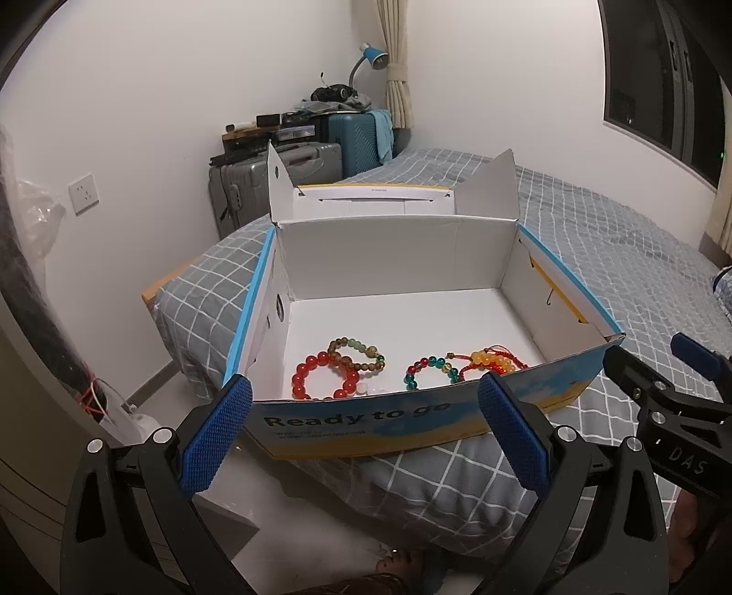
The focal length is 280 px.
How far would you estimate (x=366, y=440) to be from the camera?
0.670 feet

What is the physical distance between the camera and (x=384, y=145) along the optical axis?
3.775ft

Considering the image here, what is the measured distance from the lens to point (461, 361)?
0.312 meters

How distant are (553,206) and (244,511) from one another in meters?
1.470

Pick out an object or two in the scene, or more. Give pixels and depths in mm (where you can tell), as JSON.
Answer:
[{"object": "orange-bead red cord bracelet", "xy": [492, 359]}, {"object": "blue lamp", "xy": [373, 57]}, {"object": "red bead bracelet", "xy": [326, 375]}, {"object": "open cardboard box", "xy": [403, 425], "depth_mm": 191}, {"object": "brown-green bead bracelet", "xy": [358, 354]}, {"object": "box lid", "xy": [389, 196], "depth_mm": 557}]

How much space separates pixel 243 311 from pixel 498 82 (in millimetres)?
1421

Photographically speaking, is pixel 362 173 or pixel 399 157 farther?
pixel 399 157

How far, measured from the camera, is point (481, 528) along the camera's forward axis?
0.205 meters

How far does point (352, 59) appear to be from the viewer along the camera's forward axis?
3.531 ft

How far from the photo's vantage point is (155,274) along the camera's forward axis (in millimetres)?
763

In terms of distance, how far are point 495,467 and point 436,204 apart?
513 mm

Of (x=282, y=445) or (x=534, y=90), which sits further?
(x=534, y=90)

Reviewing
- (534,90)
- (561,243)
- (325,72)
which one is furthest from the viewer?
(325,72)

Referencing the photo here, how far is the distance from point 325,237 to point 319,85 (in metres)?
1.149

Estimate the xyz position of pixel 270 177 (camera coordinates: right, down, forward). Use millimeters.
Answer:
(-120, -157, 321)

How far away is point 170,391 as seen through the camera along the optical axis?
863mm

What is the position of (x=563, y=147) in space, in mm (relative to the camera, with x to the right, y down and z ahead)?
(913, -703, 900)

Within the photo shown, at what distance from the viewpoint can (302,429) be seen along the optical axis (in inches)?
6.99
